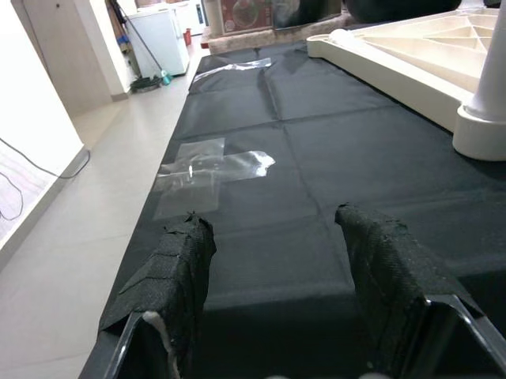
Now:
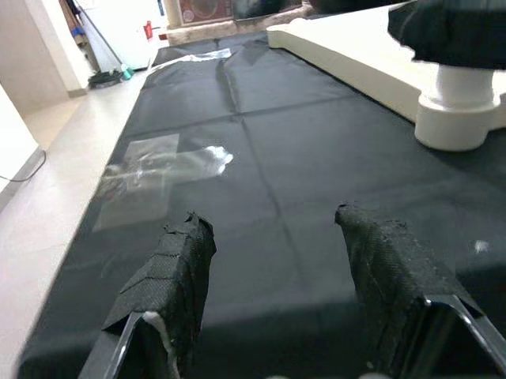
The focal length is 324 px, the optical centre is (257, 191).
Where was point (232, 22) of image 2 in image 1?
[271, 31]
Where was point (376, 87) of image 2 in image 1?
[415, 97]
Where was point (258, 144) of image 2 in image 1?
[299, 149]
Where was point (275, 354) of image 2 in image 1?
[315, 333]
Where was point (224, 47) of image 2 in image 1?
[265, 57]
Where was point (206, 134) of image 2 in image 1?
[250, 139]
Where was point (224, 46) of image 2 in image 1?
[264, 56]
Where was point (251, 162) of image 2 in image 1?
[293, 165]
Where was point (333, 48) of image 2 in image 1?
[372, 59]
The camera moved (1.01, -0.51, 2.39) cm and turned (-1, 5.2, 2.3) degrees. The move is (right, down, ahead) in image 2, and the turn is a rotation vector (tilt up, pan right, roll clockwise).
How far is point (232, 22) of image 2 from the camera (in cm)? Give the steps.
In image 1: (271, 31)
Lens distortion: small
With the camera's turn undone = (271, 31) rotated by (1, -5.2, -2.3) degrees = (235, 24)
Parallax in x = 235 - 232 = 3 px, too small to triangulate
Depth by eye ~ 114.5 cm
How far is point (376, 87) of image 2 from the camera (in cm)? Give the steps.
In image 1: (415, 97)
Lens distortion: small
With the camera's turn undone = (415, 97) rotated by (1, -5.2, -2.3) degrees = (377, 89)
Parallax in y = 89 - 87 = 2 px, too small to triangulate
Depth by eye ~ 37.5 cm
